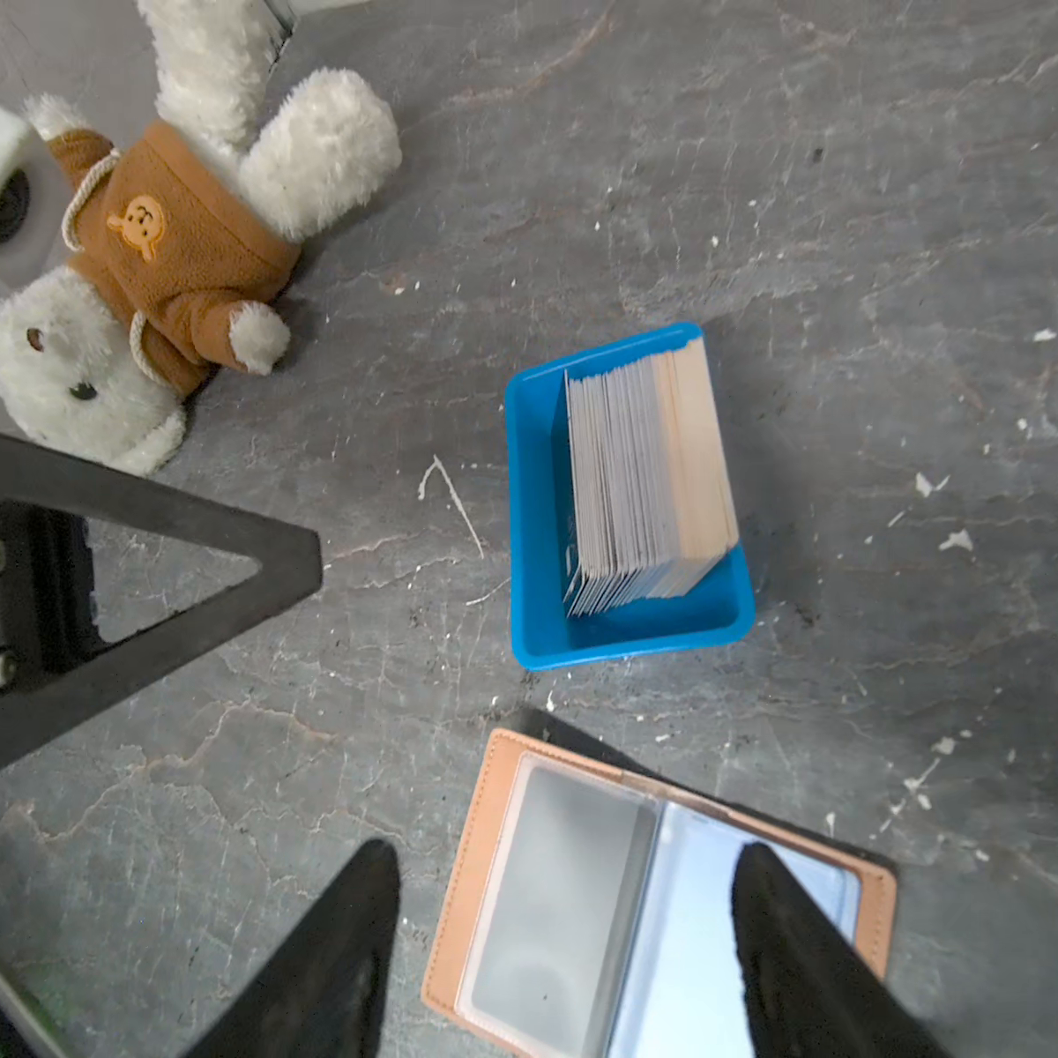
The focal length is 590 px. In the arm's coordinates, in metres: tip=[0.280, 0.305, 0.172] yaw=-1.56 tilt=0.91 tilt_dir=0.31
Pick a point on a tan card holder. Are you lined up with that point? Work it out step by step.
Tan card holder: at (518, 755)
Where the gripper would land if it went straight down: (705, 820)
Offset right in the picture ≈ -0.076 m
Offset up in the picture ≈ 0.024 m
Picture right, in the arm's axes = (cos(yaw), sin(yaw)) = (cos(-1.56), sin(-1.56)) = (0.011, -1.000)
Picture up, in the arm's axes = (-sin(yaw), cos(yaw)) = (1.000, 0.011)
Move = offset right × picture right + offset up × picture up = -0.076 × (0.011, -1.000) + 0.024 × (1.000, 0.011) = (0.023, 0.076) m
New position = tip + move = (0.280, 0.305) + (0.023, 0.076) = (0.303, 0.381) m
Length of the move = √(0.023² + 0.076²) = 0.079 m
Lined up (within 0.02 m)? 0.079 ≥ 0.02, so no
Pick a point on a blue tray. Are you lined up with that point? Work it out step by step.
Blue tray: at (536, 582)
Where the gripper would land if it went straight down: (705, 820)
Offset right in the picture ≈ -0.059 m
Offset up in the picture ≈ 0.088 m
Picture right, in the arm's axes = (cos(yaw), sin(yaw)) = (cos(-1.56), sin(-1.56)) = (0.011, -1.000)
Picture up, in the arm's axes = (-sin(yaw), cos(yaw)) = (1.000, 0.011)
Move = offset right × picture right + offset up × picture up = -0.059 × (0.011, -1.000) + 0.088 × (1.000, 0.011) = (0.087, 0.060) m
New position = tip + move = (0.280, 0.305) + (0.087, 0.060) = (0.367, 0.365) m
Length of the move = √(0.087² + 0.060²) = 0.106 m
Lined up (within 0.02 m)? 0.106 ≥ 0.02, so no
